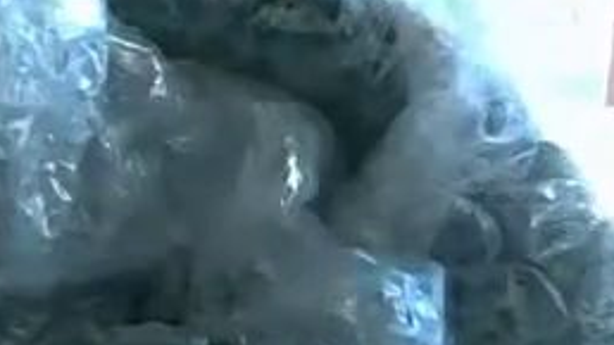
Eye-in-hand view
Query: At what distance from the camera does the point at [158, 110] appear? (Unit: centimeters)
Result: 8
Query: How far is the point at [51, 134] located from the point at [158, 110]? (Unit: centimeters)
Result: 1
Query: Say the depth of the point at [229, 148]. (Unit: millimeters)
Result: 81
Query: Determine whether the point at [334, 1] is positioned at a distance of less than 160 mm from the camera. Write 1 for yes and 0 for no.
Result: 1
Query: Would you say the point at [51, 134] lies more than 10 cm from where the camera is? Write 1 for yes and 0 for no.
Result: 0
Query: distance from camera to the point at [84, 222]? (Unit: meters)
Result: 0.08
